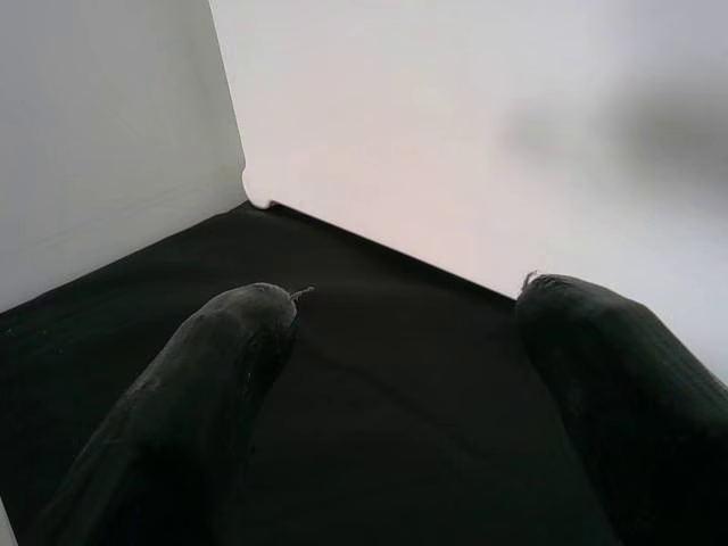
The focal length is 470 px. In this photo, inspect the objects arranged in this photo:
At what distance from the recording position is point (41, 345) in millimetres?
400

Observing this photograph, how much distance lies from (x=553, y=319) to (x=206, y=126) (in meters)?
0.528

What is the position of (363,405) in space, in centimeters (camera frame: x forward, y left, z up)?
(30.2, 0.3, -8.7)

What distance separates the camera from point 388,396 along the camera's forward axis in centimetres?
30.9

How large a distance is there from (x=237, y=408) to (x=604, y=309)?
5.9 cm

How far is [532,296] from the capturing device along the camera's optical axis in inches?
3.69

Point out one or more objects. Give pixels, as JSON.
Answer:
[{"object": "white panel", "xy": [456, 124]}]

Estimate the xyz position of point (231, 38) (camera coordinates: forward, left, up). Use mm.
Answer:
(490, 145, 249)

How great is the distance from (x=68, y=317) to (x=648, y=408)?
18.93 inches

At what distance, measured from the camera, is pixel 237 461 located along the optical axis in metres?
0.070

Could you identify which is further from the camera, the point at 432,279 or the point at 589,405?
the point at 432,279

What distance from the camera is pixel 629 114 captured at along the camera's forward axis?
24.5 centimetres

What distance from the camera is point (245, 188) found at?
585mm

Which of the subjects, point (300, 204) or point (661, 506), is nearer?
point (661, 506)

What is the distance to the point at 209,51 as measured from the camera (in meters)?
0.503

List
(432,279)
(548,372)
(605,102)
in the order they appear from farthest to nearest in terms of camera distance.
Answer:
(432,279)
(605,102)
(548,372)

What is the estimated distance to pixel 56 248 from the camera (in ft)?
1.539

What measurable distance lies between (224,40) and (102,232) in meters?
0.246
